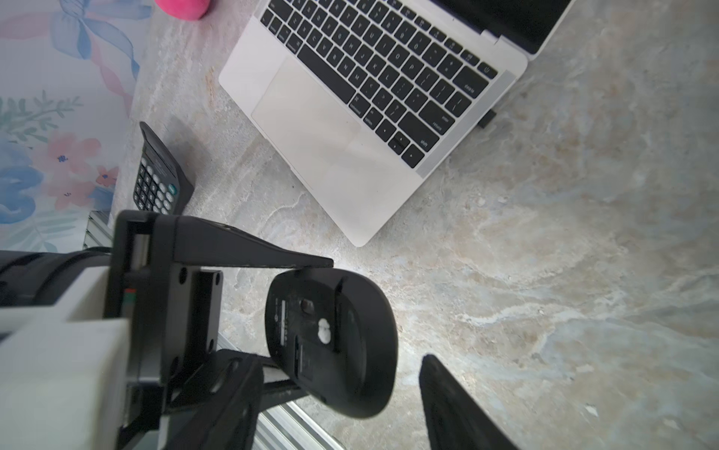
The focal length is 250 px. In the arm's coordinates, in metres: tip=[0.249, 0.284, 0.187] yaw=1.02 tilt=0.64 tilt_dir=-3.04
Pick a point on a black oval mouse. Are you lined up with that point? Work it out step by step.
Black oval mouse: pixel (349, 350)
Going straight down, the gripper lands at: (351, 361)
Offset right in the image ~ -0.002 m
Offset up in the image ~ 0.003 m
Image right, in the arm's axes = (cos(yaw), sin(yaw)) = (cos(1.02), sin(1.02)) = (0.523, 0.852)
Image up, in the arm's axes = (-sin(yaw), cos(yaw)) = (-0.852, 0.523)
Move = offset right * image right + offset up * image up = -0.002 * (0.523, 0.852) + 0.003 * (-0.852, 0.523) = (-0.004, 0.000) m
Target = tip + move = (0.249, 0.284) + (-0.004, 0.000) = (0.245, 0.284) m
Length of the move = sqrt((-0.004)**2 + 0.000**2) = 0.004 m
Lined up (within 0.02 m)? 0.004 < 0.02, so yes
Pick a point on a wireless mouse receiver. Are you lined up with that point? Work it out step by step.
Wireless mouse receiver: pixel (487, 118)
Going straight down, the gripper lands at: (351, 361)
Offset right in the image ~ 0.062 m
Offset up in the image ~ 0.146 m
Image right, in the arm's axes = (cos(yaw), sin(yaw)) = (cos(1.02), sin(1.02)) = (0.523, 0.852)
Image up, in the arm's axes = (-sin(yaw), cos(yaw)) = (-0.852, 0.523)
Move = offset right * image right + offset up * image up = 0.062 * (0.523, 0.852) + 0.146 * (-0.852, 0.523) = (-0.092, 0.129) m
Target = tip + move = (0.249, 0.284) + (-0.092, 0.129) = (0.157, 0.413) m
Length of the move = sqrt((-0.092)**2 + 0.129**2) = 0.158 m
Lined up (within 0.02 m)? 0.158 >= 0.02, so no
